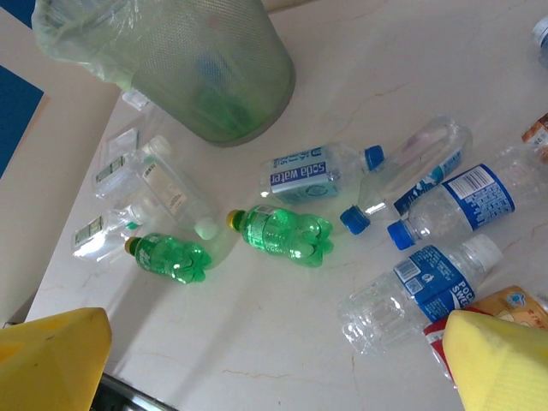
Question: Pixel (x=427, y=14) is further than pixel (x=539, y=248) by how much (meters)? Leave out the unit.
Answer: 0.164

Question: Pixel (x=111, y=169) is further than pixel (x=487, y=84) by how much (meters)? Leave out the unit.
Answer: 0.214

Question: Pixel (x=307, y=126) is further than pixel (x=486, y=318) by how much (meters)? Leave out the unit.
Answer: 0.431

